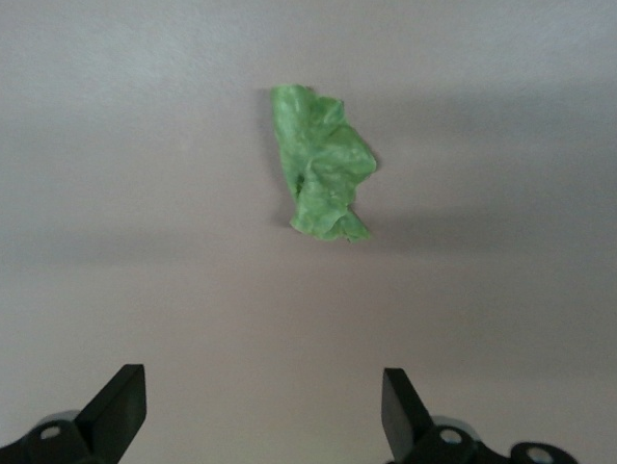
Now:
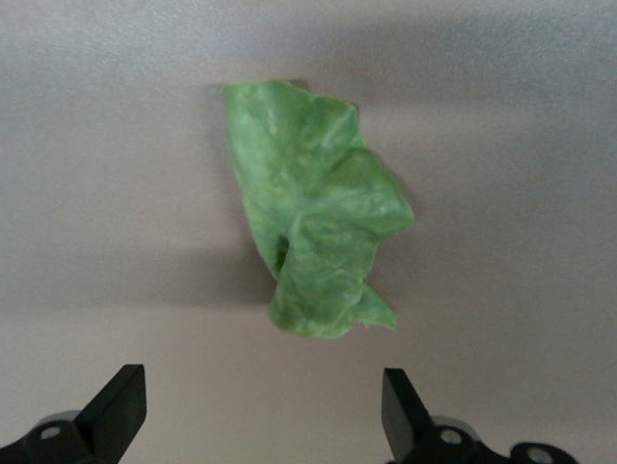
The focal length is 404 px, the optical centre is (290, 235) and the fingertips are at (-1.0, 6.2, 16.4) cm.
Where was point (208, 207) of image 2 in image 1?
[256, 162]
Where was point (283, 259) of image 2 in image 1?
[301, 188]
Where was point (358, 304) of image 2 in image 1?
[344, 220]
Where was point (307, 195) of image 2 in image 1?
[315, 148]
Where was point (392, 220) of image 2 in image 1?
[363, 164]
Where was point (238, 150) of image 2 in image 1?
[278, 120]
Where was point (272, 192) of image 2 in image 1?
[296, 145]
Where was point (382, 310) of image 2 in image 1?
[360, 228]
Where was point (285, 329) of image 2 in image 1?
[301, 230]
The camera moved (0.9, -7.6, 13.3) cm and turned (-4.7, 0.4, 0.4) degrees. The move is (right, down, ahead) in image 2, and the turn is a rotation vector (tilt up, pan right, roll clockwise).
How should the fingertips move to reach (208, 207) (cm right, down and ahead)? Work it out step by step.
Match in image 1: (256, 162)
Lens distortion: small
With the camera's turn undone = (256, 162) rotated by (4.7, -0.4, -0.4) degrees = (252, 127)
Parallax in y = 127 − 207 = -80 px
Pixels from centre = 127 − 235 = -108 px
Depth = (focal length × move down − pixels from centre × move ahead) / parallax = (404 × (-7.6) − (-108) × 13.3) / (-80) = (-3070.4 − (-1436.4)) / (-80) = -1634 / (-80) = 20.4 cm
Right of the camera = (x − centre x) × depth / focal length = (208 − 290) × 20.4 / 404 = -4.1 cm
Down from the camera = (y − centre y) × depth / focal length = (207 − 235) × 20.4 / 404 = -1.4 cm
Offset = (right, down, depth) − fingertips = (-4.1, -1.4, 20.4) − (-1.0, 6.2, 16.4) = (-3.1, -7.6, 4.0) cm
Is that point where the fingertips would close? no
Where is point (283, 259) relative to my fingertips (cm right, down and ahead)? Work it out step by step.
Match in image 1: (301, 188)
Lens distortion: small
With the camera's turn undone = (301, 188) rotated by (4.7, -0.4, -0.4) degrees = (298, 154)
Parallax in y = 154 − 259 = -105 px
Pixels from centre = 154 − 235 = -81 px
Depth = (focal length × move down − pixels from centre × move ahead) / parallax = (404 × (-7.6) − (-81) × 13.3) / (-105) = (-3070.4 − (-1077.3)) / (-105) = -1993.1 / (-105) = 19.0 cm
Right of the camera = (x − centre x) × depth / focal length = (283 − 290) × 19.0 / 404 = -0.3 cm
Down from the camera = (y − centre y) × depth / focal length = (259 − 235) × 19.0 / 404 = 1.1 cm
Offset = (right, down, depth) − fingertips = (-0.3, 1.1, 19.0) − (-1.0, 6.2, 16.4) = (0.7, -5.1, 2.6) cm
Is that point where the fingertips would close? no
